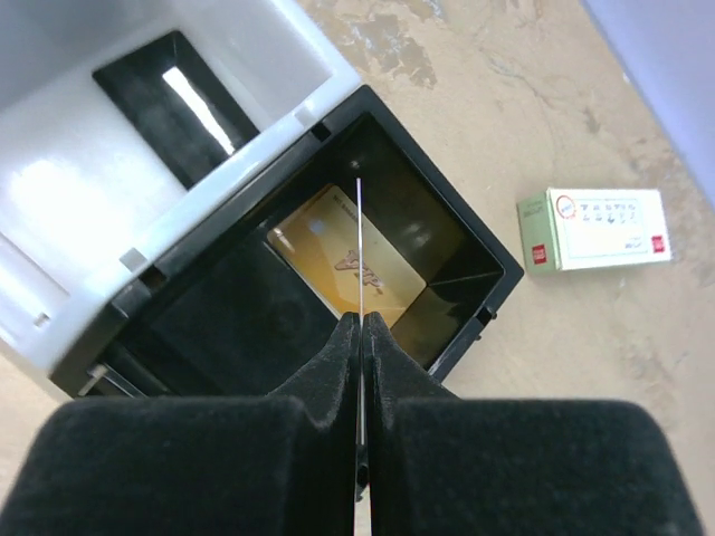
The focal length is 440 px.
closest to lens, the spot at pixel (606,60) or the spot at pixel (437,26):
spot at pixel (437,26)
closest to lens, the spot at pixel (51,96) or the spot at pixel (350,347):
spot at pixel (350,347)
closest to lens, the spot at pixel (667,203) or the spot at pixel (343,342):
spot at pixel (343,342)
the spot at pixel (437,26) / the spot at pixel (606,60) distance (inches):
7
distance from camera to the spot at pixel (70,69) (inches):
9
